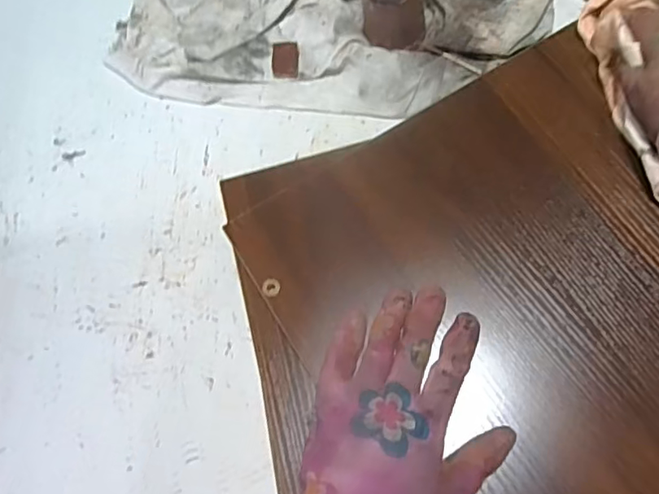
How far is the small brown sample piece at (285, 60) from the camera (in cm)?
56.0
